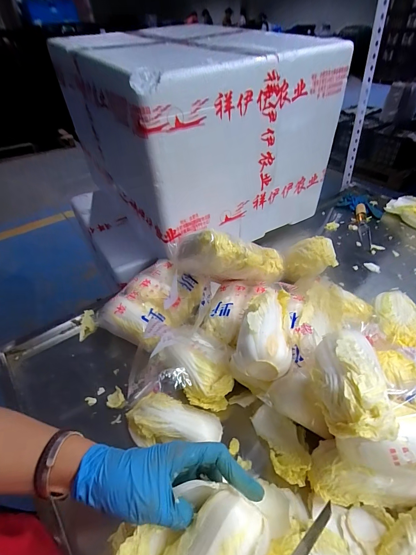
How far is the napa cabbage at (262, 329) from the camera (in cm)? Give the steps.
Endpoints: (276, 289), (251, 381)
Actual size ~ 13.7 cm
Size in pixels = sqrt((276 - 251)**2 + (381 - 289)**2) = 95 px
Focal length ~ 300 px
Distance = focal length * actual size / size in pixels = 300 * 13.7 / 95 = 43.3 cm
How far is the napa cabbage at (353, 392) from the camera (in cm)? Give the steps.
Endpoints: (343, 329), (371, 440)
Actual size ~ 11.9 cm
Size in pixels = sqrt((371 - 343)**2 + (440 - 329)**2) = 114 px
Distance = focal length * actual size / size in pixels = 300 * 11.9 / 114 = 31.3 cm
